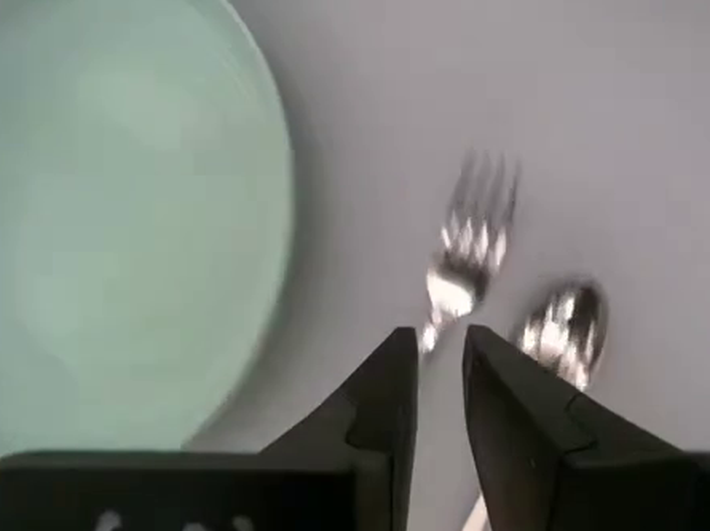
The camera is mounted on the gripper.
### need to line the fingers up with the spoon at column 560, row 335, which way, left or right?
right

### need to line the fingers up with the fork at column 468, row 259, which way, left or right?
right

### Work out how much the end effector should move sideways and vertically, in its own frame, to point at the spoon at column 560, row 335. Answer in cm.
5.4 cm right, then 4.0 cm down

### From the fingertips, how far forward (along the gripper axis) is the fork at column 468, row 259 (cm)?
about 10.2 cm

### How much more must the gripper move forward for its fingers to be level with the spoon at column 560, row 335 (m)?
about 0.081 m

